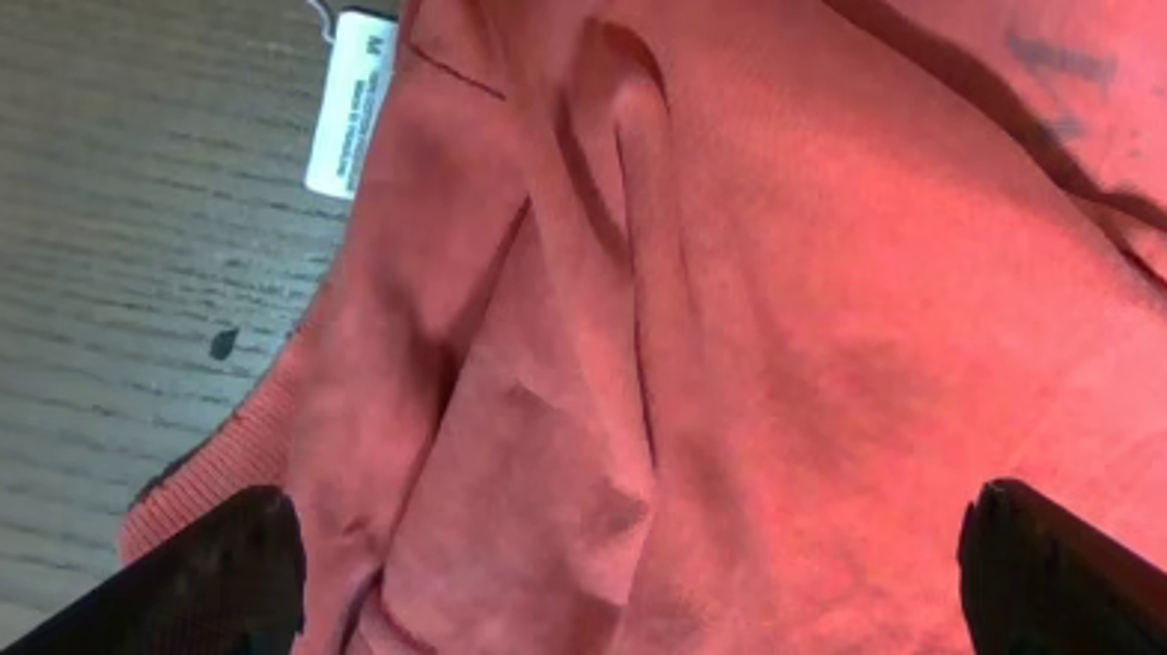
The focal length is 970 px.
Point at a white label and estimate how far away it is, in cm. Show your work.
Position in the image: (367, 31)
Edge pixels: (333, 194), (371, 13)
Span in the image = sqrt((371 - 333)^2 + (194 - 13)^2) = 185 px
True span ≈ 3.2 cm
Distance from the camera = focal length * true span / span in the image = 970 * 3.2 / 185 = 16.8 cm
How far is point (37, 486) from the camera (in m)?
0.18
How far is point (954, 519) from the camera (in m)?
0.19
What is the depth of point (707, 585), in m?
0.18
